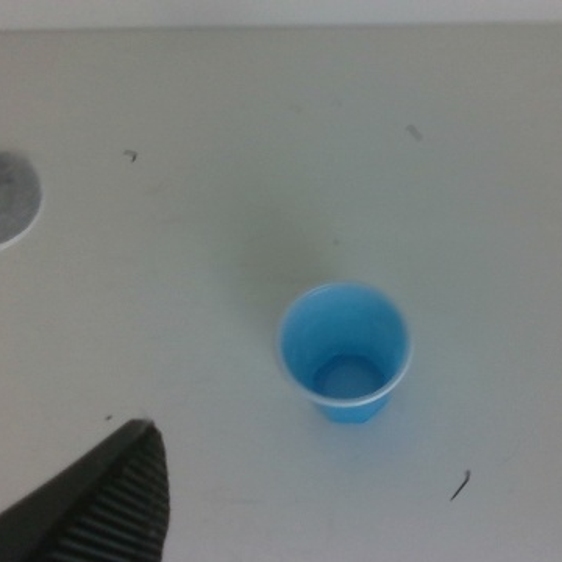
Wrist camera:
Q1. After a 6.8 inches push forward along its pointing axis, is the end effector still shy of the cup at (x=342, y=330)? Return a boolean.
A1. true

